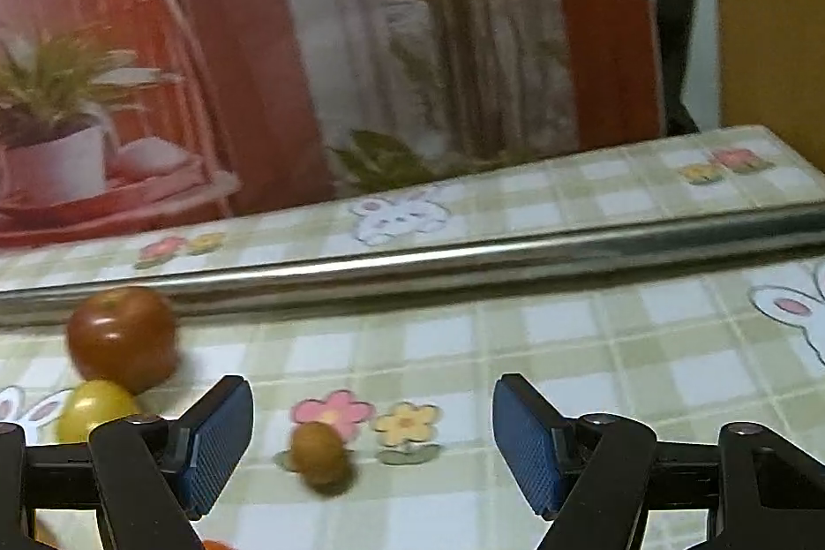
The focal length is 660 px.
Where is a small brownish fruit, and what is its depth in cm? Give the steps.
Position in the image: (317, 450)
Edges: (292, 466), (345, 448)
Size in pixels = √((345 - 292)² + (466 - 448)²) = 56 px
Physical size ≈ 2.4 cm
Distance from the camera = focal length × physical size / size in pixels = 660 × 2.4 / 56 = 28.3 cm
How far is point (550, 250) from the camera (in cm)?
36.3
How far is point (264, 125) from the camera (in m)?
0.736
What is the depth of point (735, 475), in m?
0.074
